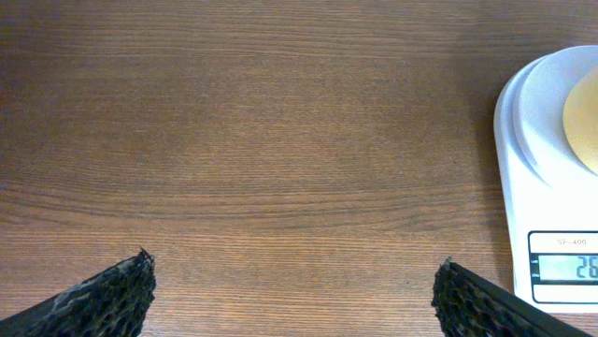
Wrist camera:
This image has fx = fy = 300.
Along the approach axis only, how far from the fingertips to the yellow plastic scoop? Roughly 14.0 centimeters.
How far should I advance the hand so its fingertips are level with the scale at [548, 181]? Roughly 14.2 centimeters.
With depth held fixed, what translation aligns the gripper with the yellow plastic scoop? 20.1 centimeters right, 1.3 centimeters up.
Which way is the scale from the fingertips, left or right, and how far? 20.0 centimeters right.
